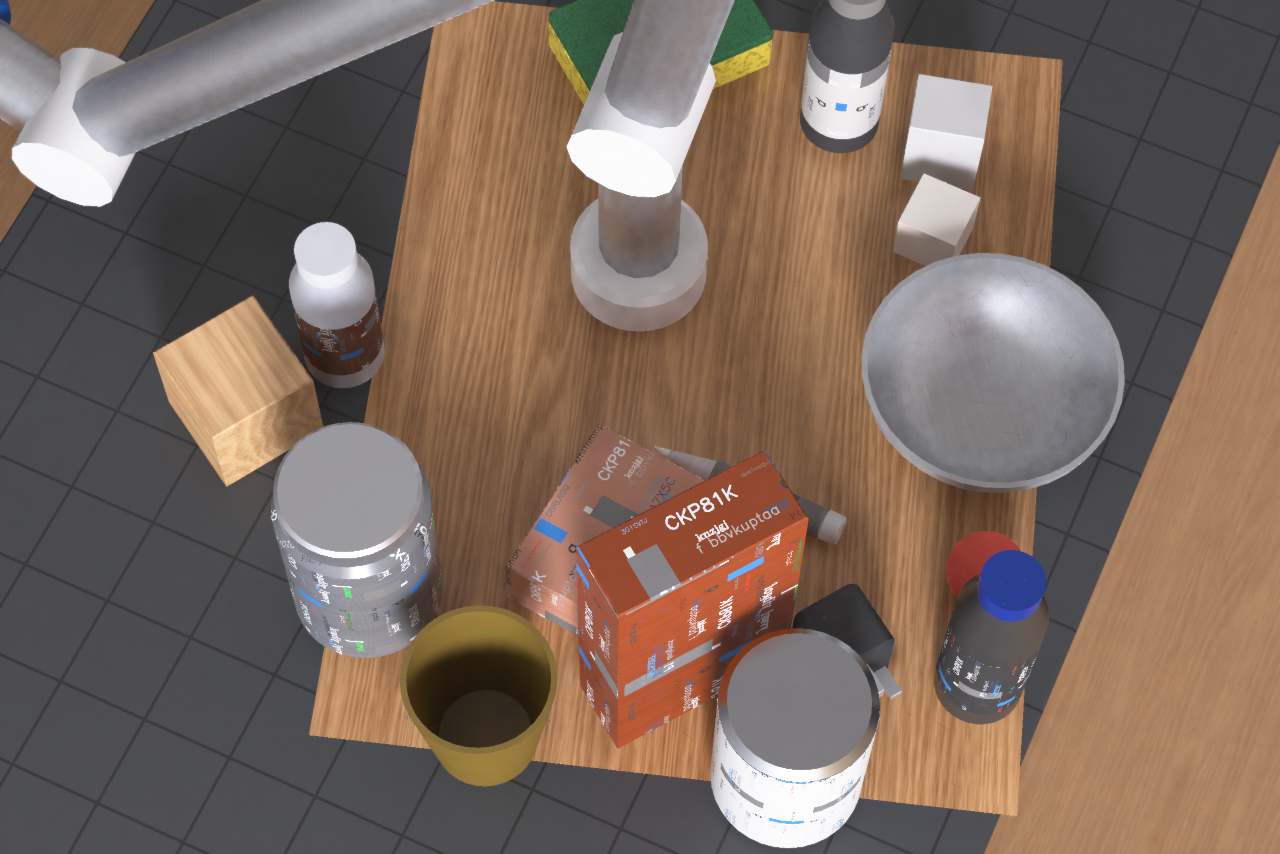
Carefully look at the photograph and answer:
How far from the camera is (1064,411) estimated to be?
1.44 m

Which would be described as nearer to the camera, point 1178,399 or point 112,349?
point 112,349

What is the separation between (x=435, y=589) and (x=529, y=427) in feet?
0.39

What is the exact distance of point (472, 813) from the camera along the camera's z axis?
4.454 feet

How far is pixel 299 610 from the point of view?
137.3 cm

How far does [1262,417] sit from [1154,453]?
0.11m

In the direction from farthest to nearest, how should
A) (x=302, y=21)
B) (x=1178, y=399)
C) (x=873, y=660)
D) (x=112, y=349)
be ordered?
(x=1178, y=399)
(x=112, y=349)
(x=873, y=660)
(x=302, y=21)

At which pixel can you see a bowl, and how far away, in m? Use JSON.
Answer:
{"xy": [992, 372], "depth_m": 1.459}

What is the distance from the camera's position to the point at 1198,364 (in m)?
2.53

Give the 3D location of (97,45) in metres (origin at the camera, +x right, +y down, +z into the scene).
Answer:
(-0.517, -0.364, 2.662)

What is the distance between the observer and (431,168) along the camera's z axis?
1.51 m

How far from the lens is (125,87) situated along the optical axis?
136.3 centimetres

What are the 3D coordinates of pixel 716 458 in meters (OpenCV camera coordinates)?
(0.039, 0.016, 1.440)

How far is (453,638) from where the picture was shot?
4.365ft

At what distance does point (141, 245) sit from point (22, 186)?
1.15 metres

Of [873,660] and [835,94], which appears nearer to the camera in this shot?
[873,660]

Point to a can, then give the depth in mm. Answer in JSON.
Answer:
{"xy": [793, 737], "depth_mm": 1260}

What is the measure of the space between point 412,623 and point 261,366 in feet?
0.50

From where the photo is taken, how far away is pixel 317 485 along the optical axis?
1290 millimetres
